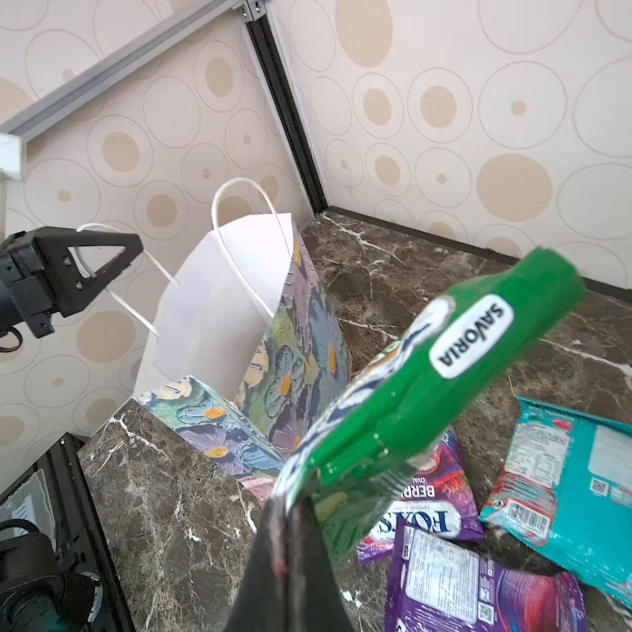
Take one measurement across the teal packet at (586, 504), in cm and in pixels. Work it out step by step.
Physical span ≈ 14.7 cm
Edge pixels: (566, 568), (614, 421)
Apparent span = √((614 - 566)² + (568 - 421)²) = 155 px
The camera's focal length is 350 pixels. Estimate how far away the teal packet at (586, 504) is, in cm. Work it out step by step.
Distance from the camera = focal length × physical span / apparent span = 350 × 14.7 / 155 = 33.2 cm
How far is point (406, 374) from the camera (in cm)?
8.5
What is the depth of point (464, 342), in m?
0.082
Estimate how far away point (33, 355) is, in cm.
61.6
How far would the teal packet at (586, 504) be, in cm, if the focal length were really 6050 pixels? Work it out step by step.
Distance from the camera = focal length × physical span / apparent span = 6050 × 14.7 / 155 = 573.8 cm
